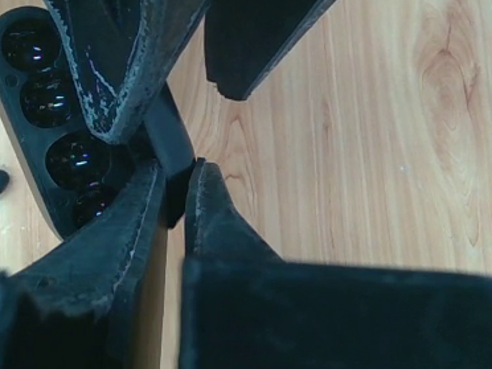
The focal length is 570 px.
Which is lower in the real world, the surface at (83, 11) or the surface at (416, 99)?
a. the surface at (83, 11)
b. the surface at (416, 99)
b. the surface at (416, 99)
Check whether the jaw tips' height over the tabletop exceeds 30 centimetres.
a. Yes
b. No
b. No
